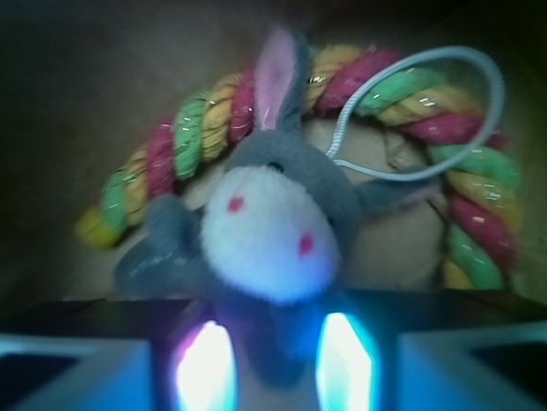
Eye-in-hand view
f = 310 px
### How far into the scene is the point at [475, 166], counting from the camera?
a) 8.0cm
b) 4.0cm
a) 8.0cm

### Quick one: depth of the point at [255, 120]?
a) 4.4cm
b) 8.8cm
b) 8.8cm

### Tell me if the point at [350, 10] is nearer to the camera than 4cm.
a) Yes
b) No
b) No

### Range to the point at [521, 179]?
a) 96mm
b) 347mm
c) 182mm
a) 96mm

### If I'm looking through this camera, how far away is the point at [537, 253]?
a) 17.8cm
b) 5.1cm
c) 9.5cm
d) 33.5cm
c) 9.5cm

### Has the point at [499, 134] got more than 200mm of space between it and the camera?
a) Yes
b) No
b) No

